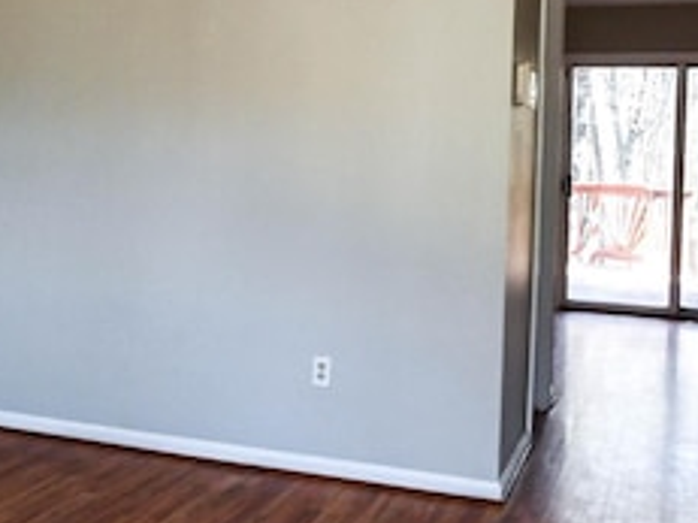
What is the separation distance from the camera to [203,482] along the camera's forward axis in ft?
13.1

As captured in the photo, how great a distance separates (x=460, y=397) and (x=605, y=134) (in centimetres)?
545

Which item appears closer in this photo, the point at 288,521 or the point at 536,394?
the point at 288,521

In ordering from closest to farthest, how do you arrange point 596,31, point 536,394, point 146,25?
point 146,25 → point 536,394 → point 596,31

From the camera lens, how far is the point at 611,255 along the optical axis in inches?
352

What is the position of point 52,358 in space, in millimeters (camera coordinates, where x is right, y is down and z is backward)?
(-1281, 420, -4531)

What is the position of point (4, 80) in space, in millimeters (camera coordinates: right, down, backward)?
(-1490, -781, -4560)

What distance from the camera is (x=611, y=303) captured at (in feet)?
29.1

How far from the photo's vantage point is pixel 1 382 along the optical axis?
464cm

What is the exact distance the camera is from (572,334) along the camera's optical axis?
7.74 m

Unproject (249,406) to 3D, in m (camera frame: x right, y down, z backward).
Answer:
(-0.40, 0.58, -4.21)

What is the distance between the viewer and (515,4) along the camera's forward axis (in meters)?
3.82

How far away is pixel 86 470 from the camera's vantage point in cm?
409

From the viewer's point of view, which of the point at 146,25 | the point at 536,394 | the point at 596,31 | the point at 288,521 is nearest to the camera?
the point at 288,521

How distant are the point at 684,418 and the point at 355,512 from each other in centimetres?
219

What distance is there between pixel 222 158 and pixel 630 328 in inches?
186

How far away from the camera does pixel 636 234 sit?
8.82 metres

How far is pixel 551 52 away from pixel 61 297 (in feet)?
8.00

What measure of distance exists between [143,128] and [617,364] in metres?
3.57

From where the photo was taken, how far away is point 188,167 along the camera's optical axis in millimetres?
4257

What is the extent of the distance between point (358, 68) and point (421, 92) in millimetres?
268

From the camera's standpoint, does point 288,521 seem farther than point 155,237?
No

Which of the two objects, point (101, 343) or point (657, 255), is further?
point (657, 255)
